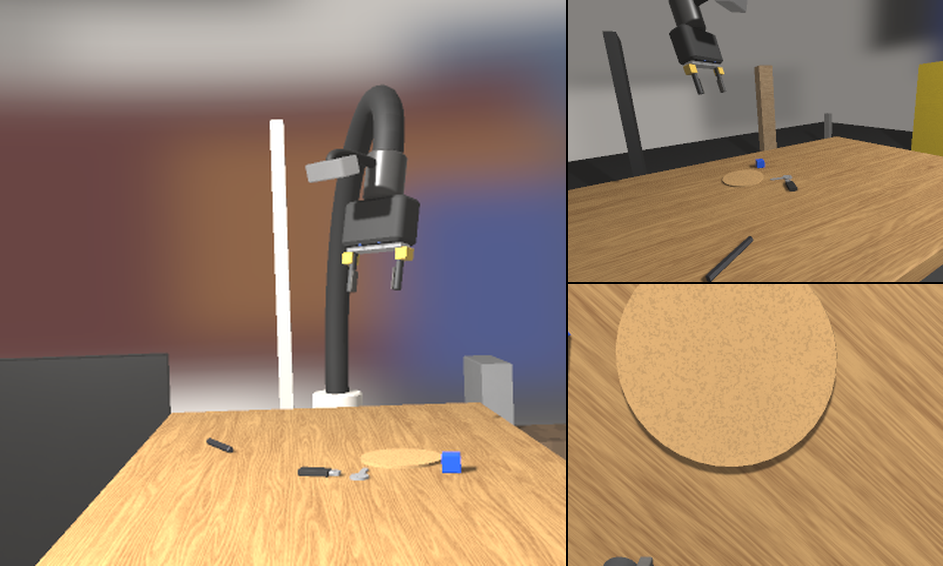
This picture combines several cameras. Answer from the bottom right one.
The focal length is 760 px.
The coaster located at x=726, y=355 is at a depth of 35 cm.
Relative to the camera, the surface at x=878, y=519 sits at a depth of 36 cm.
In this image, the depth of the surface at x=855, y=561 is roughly 37 cm.
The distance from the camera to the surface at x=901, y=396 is 35 cm.
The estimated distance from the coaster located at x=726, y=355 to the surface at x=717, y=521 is 8 cm.
